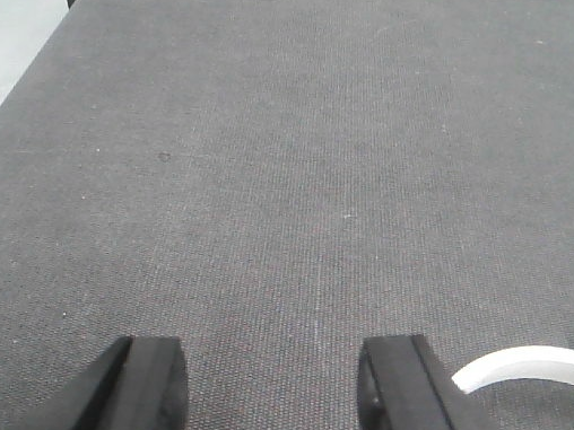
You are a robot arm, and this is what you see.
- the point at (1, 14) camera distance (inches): 77.3
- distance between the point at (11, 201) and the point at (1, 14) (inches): 77.1
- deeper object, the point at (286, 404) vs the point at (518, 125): point at (518, 125)
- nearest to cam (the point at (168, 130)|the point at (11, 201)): point at (11, 201)
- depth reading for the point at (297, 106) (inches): 16.7
